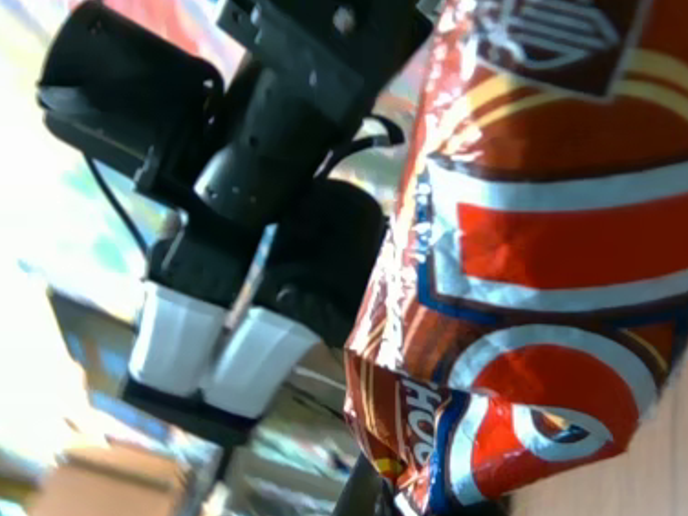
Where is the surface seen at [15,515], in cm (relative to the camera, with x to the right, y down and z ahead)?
(-184.6, 145.8, 348.4)

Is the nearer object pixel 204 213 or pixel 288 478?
pixel 204 213

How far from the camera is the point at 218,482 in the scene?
141.7 cm

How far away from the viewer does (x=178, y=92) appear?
0.952 ft

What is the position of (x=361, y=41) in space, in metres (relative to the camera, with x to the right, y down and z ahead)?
(0.006, -0.067, 0.187)

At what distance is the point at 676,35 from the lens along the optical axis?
53mm

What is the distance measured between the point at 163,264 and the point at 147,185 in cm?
6.0

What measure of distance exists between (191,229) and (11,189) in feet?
4.678

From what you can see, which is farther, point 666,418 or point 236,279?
point 236,279

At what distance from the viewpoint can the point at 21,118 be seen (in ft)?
4.262

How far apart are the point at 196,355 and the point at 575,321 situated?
1.312 feet

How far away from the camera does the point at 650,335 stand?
61 mm

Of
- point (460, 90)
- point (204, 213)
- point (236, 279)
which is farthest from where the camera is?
point (236, 279)

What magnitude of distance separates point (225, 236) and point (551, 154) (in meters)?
0.286

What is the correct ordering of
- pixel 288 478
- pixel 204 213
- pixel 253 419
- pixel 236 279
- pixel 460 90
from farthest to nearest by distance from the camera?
pixel 288 478, pixel 253 419, pixel 236 279, pixel 204 213, pixel 460 90

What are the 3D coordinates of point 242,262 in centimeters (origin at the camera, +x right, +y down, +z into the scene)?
(-5.6, 0.3, 34.5)

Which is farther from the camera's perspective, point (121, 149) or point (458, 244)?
point (121, 149)

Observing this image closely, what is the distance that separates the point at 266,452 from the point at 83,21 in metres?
1.319

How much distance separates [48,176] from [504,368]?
156.7 cm

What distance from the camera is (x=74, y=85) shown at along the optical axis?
0.280 m

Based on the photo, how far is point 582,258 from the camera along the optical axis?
59 millimetres

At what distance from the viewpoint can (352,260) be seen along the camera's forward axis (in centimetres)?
35.1

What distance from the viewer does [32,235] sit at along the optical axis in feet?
5.583
